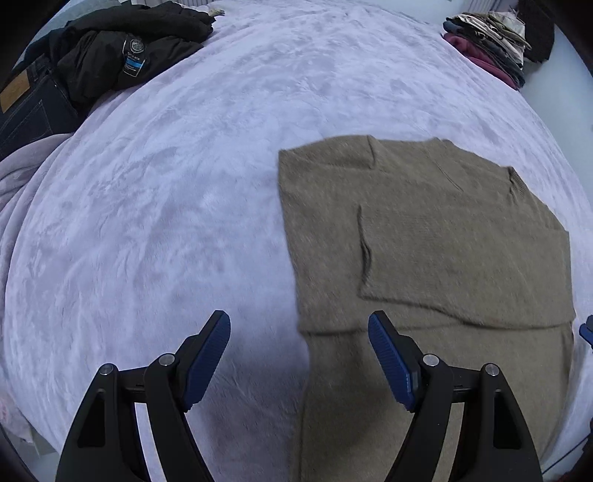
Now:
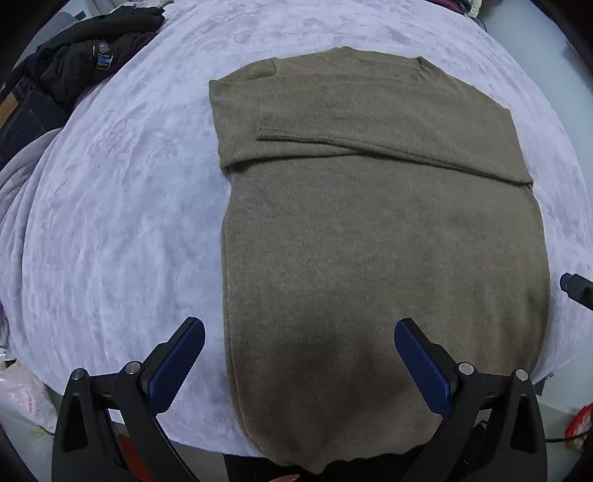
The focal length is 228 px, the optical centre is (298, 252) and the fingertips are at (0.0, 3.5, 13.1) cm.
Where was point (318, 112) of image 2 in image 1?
[433, 257]
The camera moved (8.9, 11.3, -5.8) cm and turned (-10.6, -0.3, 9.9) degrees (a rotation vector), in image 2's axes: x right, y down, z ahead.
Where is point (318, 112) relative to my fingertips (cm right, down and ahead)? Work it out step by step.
In image 1: (433, 257)
Lens distortion: too large to triangulate
Depth ≈ 22.5 cm
Right of the camera ≈ 2.3 cm
Down from the camera ≈ -16.0 cm
From the fingertips = (right, down, depth) - fingertips = (2.3, -16.0, 22.5) - (0.0, 3.5, 13.1) = (2.3, -19.5, 9.4) cm
Would the fingertips close on that exact spot? no
